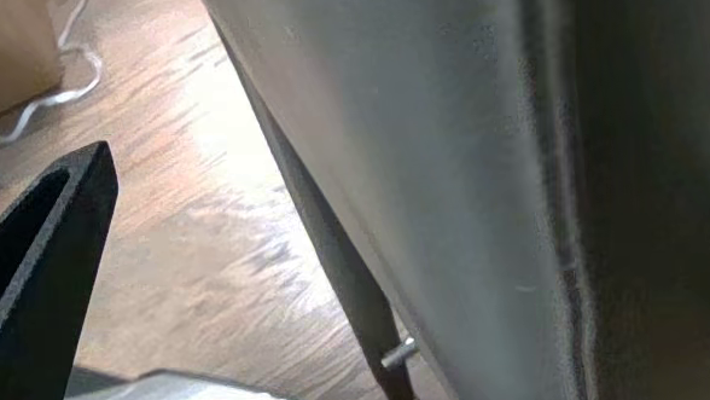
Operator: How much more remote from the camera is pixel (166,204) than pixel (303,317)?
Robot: around 158mm
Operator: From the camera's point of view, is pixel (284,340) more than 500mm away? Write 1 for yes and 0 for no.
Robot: 1
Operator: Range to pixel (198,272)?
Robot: around 1006mm
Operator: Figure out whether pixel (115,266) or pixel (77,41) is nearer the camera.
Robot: pixel (115,266)
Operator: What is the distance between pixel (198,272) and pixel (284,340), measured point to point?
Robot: around 163mm
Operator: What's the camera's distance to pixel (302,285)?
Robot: around 949mm
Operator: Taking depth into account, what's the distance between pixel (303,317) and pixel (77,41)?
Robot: around 710mm
